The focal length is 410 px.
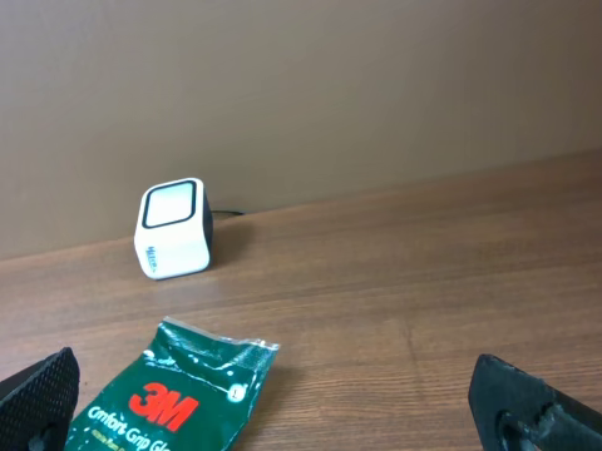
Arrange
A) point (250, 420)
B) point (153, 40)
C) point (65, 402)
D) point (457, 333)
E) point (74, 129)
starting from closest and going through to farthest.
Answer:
1. point (65, 402)
2. point (250, 420)
3. point (457, 333)
4. point (153, 40)
5. point (74, 129)

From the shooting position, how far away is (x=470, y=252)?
1.436ft

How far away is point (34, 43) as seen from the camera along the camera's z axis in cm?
51.6

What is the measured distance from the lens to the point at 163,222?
1.647ft

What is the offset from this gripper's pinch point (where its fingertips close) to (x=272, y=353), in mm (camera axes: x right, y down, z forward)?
(-16, 67, 227)

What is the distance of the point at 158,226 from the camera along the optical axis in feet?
1.632

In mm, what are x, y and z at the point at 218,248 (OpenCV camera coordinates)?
(-114, 32, 555)

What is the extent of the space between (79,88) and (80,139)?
75 millimetres

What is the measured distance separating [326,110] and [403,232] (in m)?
0.201

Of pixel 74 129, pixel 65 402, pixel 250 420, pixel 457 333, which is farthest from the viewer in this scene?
pixel 74 129

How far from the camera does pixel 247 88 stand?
1.808ft

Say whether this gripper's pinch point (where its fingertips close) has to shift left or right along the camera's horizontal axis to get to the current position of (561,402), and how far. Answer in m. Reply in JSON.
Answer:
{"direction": "right", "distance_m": 0.051}

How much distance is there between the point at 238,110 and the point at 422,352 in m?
0.397

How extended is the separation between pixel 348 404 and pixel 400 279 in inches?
6.13

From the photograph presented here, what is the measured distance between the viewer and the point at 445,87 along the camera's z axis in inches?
21.90

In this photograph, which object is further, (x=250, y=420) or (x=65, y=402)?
(x=250, y=420)

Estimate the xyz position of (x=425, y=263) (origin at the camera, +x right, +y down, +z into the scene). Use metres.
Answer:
(0.130, 0.040, 0.434)

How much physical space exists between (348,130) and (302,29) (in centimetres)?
14.8

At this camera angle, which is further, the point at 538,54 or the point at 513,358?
the point at 538,54

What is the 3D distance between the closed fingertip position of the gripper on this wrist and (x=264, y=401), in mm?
242

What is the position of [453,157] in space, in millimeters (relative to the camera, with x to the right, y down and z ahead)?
(219, -99, 602)

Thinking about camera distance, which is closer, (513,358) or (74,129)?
(513,358)

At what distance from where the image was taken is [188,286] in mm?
483

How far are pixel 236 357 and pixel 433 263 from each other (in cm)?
22.6

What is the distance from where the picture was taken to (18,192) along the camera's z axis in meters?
0.618

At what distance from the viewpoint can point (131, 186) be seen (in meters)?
0.615

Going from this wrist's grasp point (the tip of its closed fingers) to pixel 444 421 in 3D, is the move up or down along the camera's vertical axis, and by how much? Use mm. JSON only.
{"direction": "down", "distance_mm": 95}
